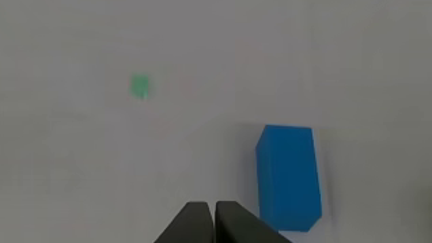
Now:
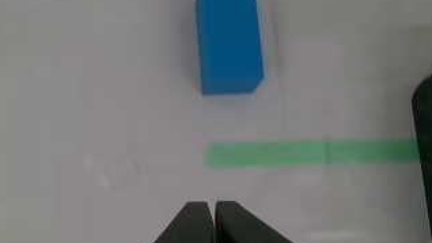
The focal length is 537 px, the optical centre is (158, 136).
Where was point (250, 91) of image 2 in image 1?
[306, 230]
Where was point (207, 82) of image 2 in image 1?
[268, 214]
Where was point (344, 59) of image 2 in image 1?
[393, 208]
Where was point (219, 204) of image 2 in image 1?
on the gripper
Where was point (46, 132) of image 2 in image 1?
out of view
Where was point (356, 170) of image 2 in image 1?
out of view
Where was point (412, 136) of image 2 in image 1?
out of view
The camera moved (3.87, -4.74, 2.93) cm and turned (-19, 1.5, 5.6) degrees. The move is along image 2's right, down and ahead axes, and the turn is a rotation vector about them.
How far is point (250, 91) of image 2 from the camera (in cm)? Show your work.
Same point in image 1: (306, 230)
Lens distortion: small
Without the rotation = (306, 230) rotated by (19, -1.5, -5.6) degrees = (291, 36)
Parallax in y = 36 - 91 = -55 px
Pixels from centre = 36 - 136 = -100 px
Depth = (focal length × move down - pixels from centre × move ahead) / parallax = (537 × (-4.74) - (-100) × 2.93) / (-55) = (-2545.38 - (-293)) / (-55) = -2252.38 / (-55) = 41.0 cm
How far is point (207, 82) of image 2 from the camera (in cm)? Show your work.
Same point in image 1: (268, 214)
Lens distortion: small
Without the rotation = (268, 214) rotated by (19, -1.5, -5.6) degrees = (253, 24)
Parallax in y = 24 - 82 = -58 px
Pixels from centre = 24 - 136 = -112 px
Depth = (focal length × move down - pixels from centre × move ahead) / parallax = (537 × (-4.74) - (-112) × 2.93) / (-58) = (-2545.38 - (-328.16)) / (-58) = -2217.22 / (-58) = 38.2 cm
